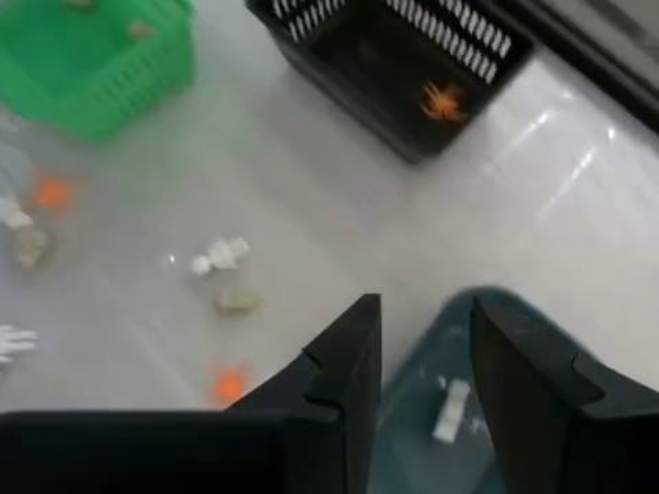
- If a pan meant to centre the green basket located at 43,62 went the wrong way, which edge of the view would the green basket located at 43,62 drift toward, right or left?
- left
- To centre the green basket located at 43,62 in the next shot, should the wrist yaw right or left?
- left
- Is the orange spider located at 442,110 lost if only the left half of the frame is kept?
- yes
